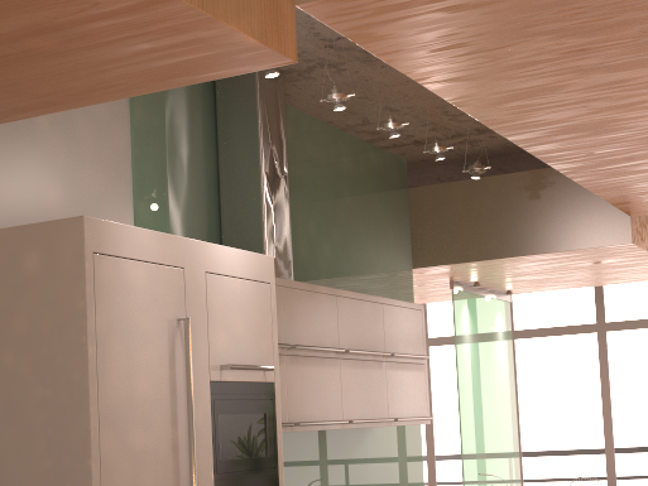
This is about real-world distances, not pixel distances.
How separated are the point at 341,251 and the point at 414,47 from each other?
3.18 meters

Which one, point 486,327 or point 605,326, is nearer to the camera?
point 486,327

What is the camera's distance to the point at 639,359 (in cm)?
1126

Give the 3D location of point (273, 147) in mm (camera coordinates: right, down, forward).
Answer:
(-249, -479, 5729)

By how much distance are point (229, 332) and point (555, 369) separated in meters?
7.87

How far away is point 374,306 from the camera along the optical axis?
20.7 ft

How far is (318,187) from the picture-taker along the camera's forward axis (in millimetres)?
6722

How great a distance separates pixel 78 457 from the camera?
3653 millimetres

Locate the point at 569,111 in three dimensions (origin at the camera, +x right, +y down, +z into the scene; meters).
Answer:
(1.02, -0.54, 4.62)

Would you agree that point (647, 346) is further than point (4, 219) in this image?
Yes

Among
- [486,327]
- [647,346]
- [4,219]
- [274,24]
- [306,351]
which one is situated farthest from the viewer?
[647,346]

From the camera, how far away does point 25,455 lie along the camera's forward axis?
3.76 metres

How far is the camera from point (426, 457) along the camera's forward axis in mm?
12278

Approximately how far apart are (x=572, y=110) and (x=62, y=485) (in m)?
2.49

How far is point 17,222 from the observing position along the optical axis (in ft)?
14.8

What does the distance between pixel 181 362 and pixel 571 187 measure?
3937mm

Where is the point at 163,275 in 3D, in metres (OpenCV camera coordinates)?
(-0.58, 0.12, 4.09)

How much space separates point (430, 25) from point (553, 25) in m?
0.40

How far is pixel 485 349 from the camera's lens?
900cm

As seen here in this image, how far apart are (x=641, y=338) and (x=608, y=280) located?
260 centimetres

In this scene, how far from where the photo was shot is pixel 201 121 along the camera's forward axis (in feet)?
18.8

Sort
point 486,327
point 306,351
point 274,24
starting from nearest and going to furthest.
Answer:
1. point 274,24
2. point 306,351
3. point 486,327
